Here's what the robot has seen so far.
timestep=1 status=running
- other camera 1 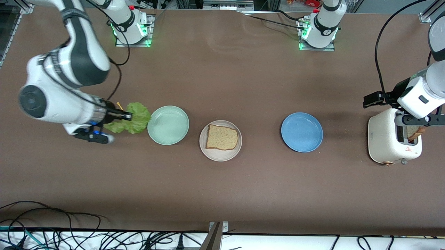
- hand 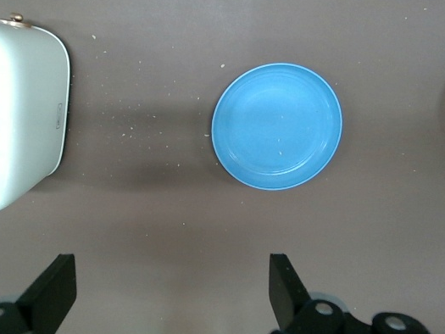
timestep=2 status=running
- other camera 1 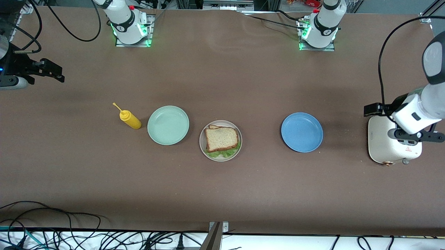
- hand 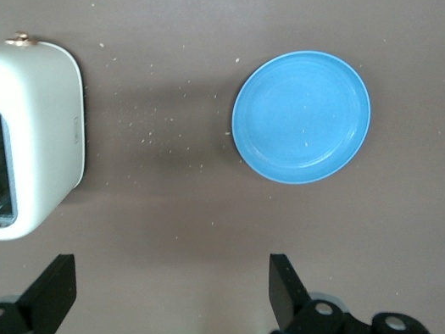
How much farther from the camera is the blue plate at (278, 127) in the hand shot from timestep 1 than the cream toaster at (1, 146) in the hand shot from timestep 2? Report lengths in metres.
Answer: 0.136 m
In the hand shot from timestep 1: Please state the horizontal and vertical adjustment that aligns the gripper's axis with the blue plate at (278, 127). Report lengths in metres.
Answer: Right 0.140 m, up 0.045 m
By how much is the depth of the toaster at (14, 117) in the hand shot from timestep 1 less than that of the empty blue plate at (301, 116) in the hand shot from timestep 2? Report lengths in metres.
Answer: 0.133 m
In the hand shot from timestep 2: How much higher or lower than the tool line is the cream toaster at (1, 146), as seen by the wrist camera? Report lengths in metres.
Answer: Up 0.032 m
